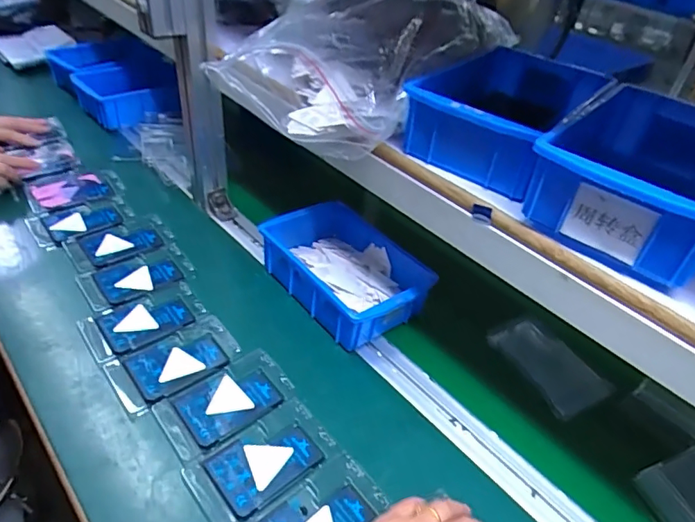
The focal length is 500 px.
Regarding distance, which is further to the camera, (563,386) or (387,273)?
(387,273)

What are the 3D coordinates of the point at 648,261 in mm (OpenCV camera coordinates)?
(202, 0, 339)

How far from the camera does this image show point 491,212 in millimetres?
407

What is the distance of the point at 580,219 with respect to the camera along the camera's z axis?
1.167 ft

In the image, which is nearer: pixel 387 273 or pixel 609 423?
pixel 609 423

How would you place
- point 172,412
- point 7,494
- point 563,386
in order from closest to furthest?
point 172,412 → point 563,386 → point 7,494

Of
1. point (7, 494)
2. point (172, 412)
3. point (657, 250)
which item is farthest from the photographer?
point (7, 494)

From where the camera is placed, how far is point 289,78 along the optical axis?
54.7 centimetres

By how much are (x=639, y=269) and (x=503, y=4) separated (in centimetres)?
86.8

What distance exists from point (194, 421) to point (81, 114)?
2.754ft

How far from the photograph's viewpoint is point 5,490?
1.041m

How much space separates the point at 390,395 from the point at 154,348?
26.1 cm

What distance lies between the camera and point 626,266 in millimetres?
351

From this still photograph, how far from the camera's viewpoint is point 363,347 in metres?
0.582

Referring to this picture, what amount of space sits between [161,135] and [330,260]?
1.601ft

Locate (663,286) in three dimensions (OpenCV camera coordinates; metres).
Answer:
(0.213, 0.017, 0.341)

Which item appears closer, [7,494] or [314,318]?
[314,318]

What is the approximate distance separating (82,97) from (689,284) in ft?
3.503

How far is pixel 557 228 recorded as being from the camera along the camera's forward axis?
0.368 m

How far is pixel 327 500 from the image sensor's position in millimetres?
440

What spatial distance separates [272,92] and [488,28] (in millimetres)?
249

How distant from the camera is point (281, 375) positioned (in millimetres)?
531

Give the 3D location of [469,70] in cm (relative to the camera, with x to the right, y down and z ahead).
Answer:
(11.8, -18.4, 48.8)
